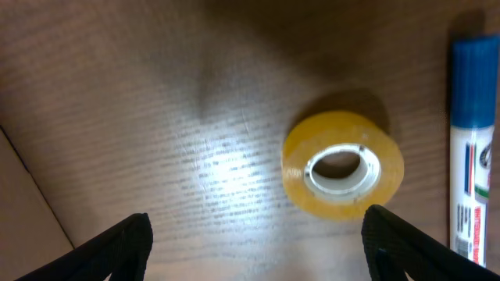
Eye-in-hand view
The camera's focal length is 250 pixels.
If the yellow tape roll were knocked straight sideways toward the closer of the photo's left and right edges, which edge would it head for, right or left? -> right
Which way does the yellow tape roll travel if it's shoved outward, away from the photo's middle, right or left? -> right
